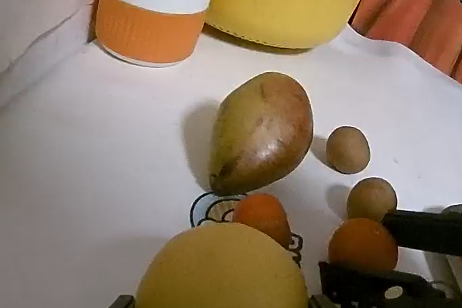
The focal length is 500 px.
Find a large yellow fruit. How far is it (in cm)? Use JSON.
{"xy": [222, 298], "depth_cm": 12.9}
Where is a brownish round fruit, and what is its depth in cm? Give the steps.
Pixel: (346, 146)
Endpoints: (348, 126), (348, 174)
Size in the image = 174 - 126 = 48 px
Physical size ≈ 2.9 cm
Distance = focal length * physical size / size in the image = 500 * 2.9 / 48 = 30.2 cm
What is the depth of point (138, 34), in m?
0.331
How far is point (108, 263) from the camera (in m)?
0.198
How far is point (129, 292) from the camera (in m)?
0.190
